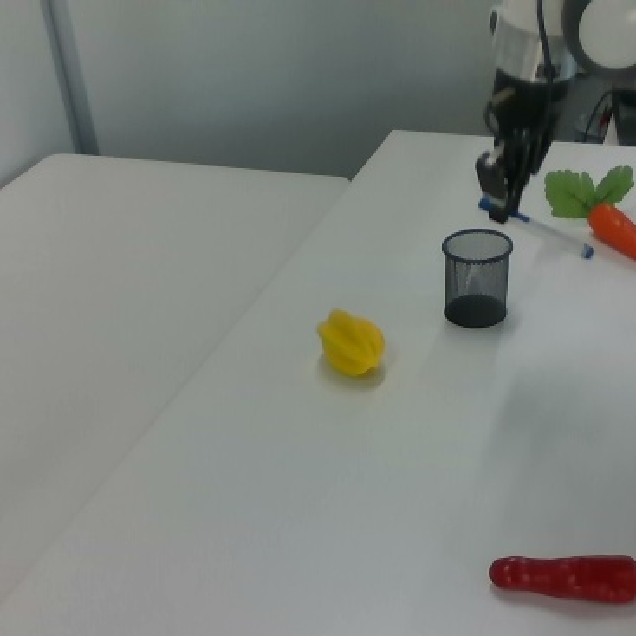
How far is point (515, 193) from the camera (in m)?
1.179
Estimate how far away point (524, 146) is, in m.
1.106
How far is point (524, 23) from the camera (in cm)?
100.4
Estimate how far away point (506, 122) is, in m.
1.081
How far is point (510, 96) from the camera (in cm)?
106.3
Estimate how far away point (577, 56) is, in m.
0.929
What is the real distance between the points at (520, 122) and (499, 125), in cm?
2.4
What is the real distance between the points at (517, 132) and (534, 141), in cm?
4.2
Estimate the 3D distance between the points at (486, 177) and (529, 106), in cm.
8.7
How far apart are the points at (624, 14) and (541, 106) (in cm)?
19.1
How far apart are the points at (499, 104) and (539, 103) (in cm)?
4.2
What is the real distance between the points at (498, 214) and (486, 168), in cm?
8.3
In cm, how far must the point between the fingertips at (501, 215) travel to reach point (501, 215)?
2.0
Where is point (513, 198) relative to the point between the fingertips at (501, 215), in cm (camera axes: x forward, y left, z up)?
-1.1, -1.2, 1.7
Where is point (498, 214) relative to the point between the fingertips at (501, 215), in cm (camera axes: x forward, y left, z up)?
-2.6, 0.8, -0.3
